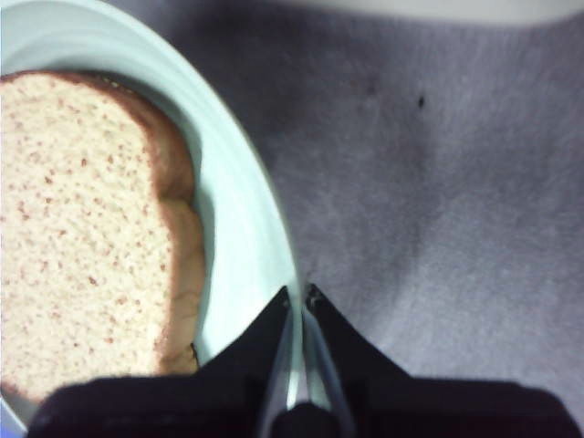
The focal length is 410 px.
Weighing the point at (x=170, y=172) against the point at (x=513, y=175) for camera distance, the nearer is the point at (x=170, y=172).
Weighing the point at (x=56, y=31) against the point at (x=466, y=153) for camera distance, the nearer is the point at (x=56, y=31).
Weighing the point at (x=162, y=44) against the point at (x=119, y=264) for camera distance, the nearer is the point at (x=162, y=44).
